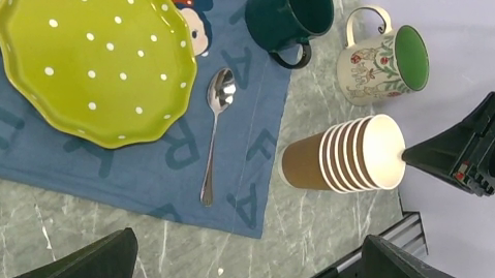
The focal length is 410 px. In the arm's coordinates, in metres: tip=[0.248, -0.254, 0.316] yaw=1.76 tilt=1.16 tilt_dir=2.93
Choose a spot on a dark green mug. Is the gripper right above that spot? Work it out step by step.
Dark green mug: at (290, 11)
Where the gripper would land: (38, 238)
Offset right in the image ≈ 0.229 m
Offset up in the image ≈ 0.276 m
Image right, in the arm's axes = (cos(yaw), sin(yaw)) = (cos(1.76), sin(1.76)) = (-0.188, 0.982)
Image up, in the arm's axes = (-sin(yaw), cos(yaw)) = (-0.982, -0.188)
Move = offset right × image right + offset up × image up = 0.229 × (-0.188, 0.982) + 0.276 × (-0.982, -0.188) = (-0.314, 0.173) m
Goal = tip + move = (0.248, -0.254) + (-0.314, 0.173) = (-0.066, -0.081) m
Distance to move = √((-0.314)² + 0.173²) = 0.359 m
Lined up (within 0.02 m)? 0.359 ≥ 0.02, so no
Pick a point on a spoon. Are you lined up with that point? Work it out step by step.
Spoon: at (221, 89)
Where the gripper would land: (38, 238)
Offset right in the image ≈ 0.181 m
Offset up in the image ≈ 0.184 m
Image right, in the arm's axes = (cos(yaw), sin(yaw)) = (cos(1.76), sin(1.76)) = (-0.188, 0.982)
Image up, in the arm's axes = (-sin(yaw), cos(yaw)) = (-0.982, -0.188)
Move = offset right × image right + offset up × image up = 0.181 × (-0.188, 0.982) + 0.184 × (-0.982, -0.188) = (-0.215, 0.143) m
Goal = tip + move = (0.248, -0.254) + (-0.215, 0.143) = (0.033, -0.111) m
Distance to move = √((-0.215)² + 0.143²) = 0.258 m
Lined up (within 0.02 m)? 0.258 ≥ 0.02, so no
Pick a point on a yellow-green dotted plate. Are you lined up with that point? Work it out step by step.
Yellow-green dotted plate: at (93, 35)
Where the gripper would land: (38, 238)
Offset right in the image ≈ 0.030 m
Offset up in the image ≈ 0.203 m
Image right, in the arm's axes = (cos(yaw), sin(yaw)) = (cos(1.76), sin(1.76)) = (-0.188, 0.982)
Image up, in the arm's axes = (-sin(yaw), cos(yaw)) = (-0.982, -0.188)
Move = offset right × image right + offset up × image up = 0.030 × (-0.188, 0.982) + 0.203 × (-0.982, -0.188) = (-0.205, -0.009) m
Goal = tip + move = (0.248, -0.254) + (-0.205, -0.009) = (0.043, -0.263) m
Distance to move = √((-0.205)² + (-0.009)²) = 0.205 m
Lined up (within 0.02 m)? 0.205 ≥ 0.02, so no
